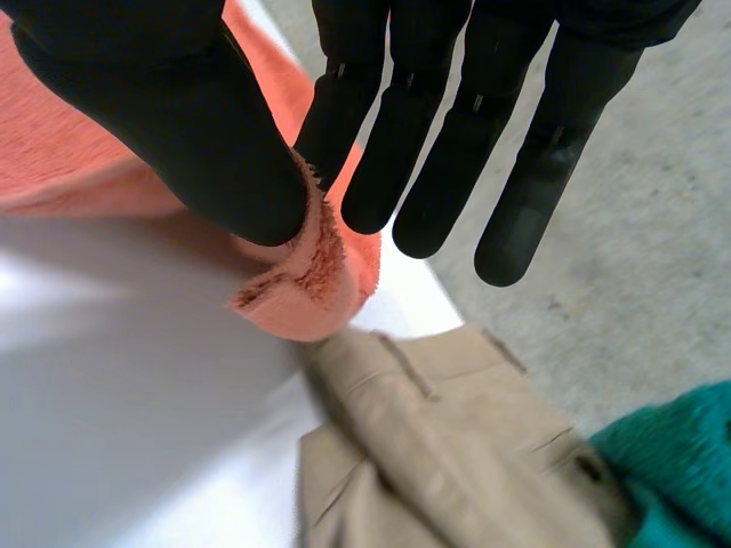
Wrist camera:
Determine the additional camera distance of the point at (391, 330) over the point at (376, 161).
243 millimetres
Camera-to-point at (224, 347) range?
208 millimetres
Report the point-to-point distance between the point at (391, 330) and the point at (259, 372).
174 millimetres
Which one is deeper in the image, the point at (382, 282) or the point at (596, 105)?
the point at (382, 282)
